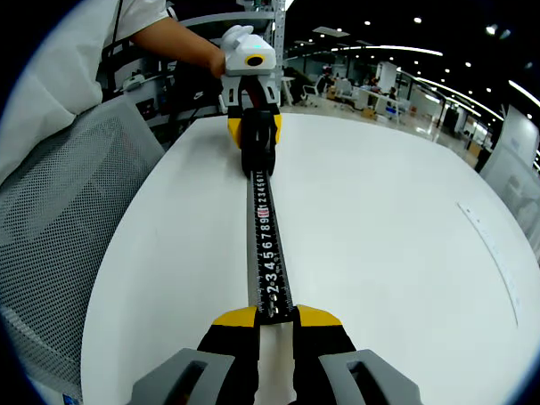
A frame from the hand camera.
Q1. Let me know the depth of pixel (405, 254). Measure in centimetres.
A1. 16.2 centimetres

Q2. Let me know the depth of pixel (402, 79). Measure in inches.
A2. 140.3 inches

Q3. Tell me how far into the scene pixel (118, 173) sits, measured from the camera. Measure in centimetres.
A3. 23.0 centimetres

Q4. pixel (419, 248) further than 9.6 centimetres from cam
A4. yes

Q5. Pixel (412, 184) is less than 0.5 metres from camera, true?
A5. yes

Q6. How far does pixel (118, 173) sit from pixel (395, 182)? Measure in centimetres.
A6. 46.0 centimetres

